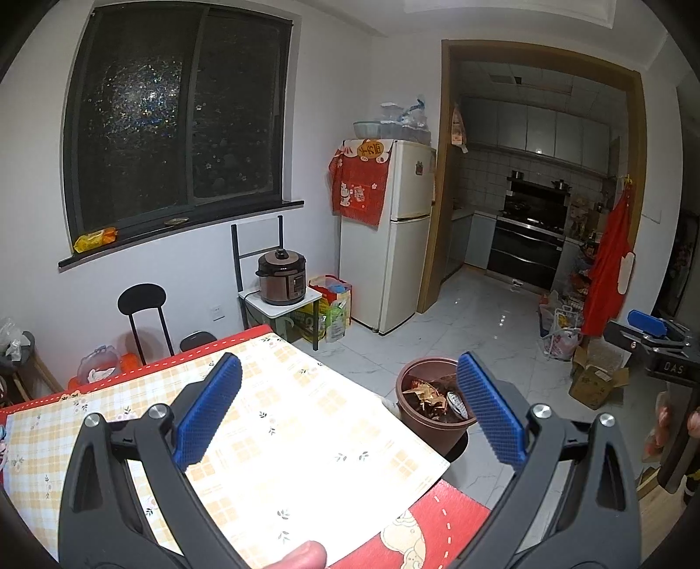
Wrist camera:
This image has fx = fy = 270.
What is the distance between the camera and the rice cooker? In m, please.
roughly 1.40 m

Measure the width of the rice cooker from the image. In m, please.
roughly 0.25 m

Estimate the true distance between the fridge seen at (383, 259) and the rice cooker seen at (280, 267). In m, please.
roughly 0.71 m

